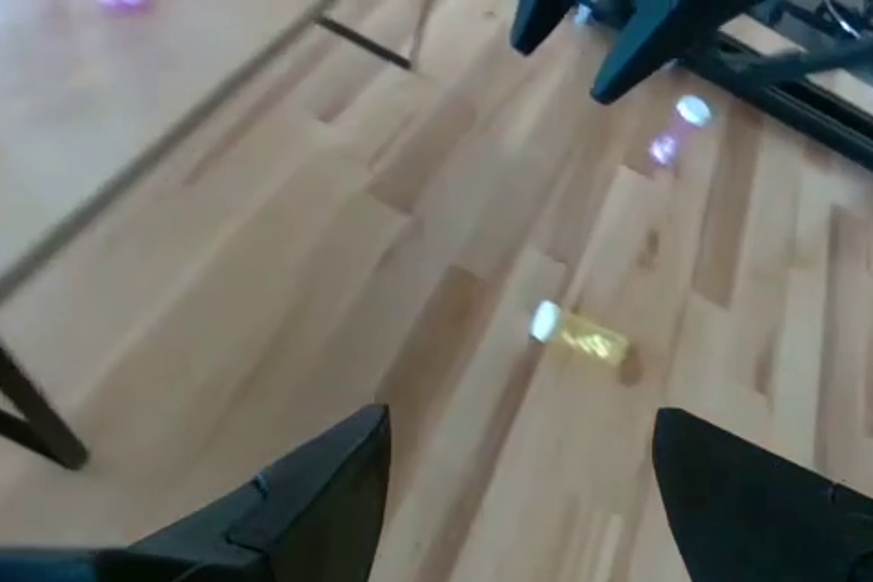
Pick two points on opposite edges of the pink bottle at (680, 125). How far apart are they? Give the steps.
Actual size ≈ 6.7 cm
Endpoints: (652, 160), (702, 99)
Size in pixels = √((702 - 652)² + (160 - 99)²) = 79 px
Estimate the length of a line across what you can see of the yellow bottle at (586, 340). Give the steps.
Actual size ≈ 7.4 cm
Endpoints: (533, 315), (623, 357)
Size in pixels = √((623 - 533)² + (357 - 315)²) = 99 px
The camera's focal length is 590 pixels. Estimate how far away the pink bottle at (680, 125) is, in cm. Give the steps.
Depth = focal length · actual size / size in pixels = 590 · 6.7 / 79 = 50.0 cm
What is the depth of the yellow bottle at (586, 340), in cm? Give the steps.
Depth = focal length · actual size / size in pixels = 590 · 7.4 / 99 = 44.1 cm
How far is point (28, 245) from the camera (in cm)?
34.6
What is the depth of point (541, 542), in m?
0.354
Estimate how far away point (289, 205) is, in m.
0.413
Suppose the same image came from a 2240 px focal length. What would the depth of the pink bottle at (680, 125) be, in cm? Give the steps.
Depth = focal length · actual size / size in pixels = 2240 · 6.7 / 79 = 190.0 cm
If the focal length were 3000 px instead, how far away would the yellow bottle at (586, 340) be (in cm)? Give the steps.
Depth = focal length · actual size / size in pixels = 3000 · 7.4 / 99 = 224.2 cm
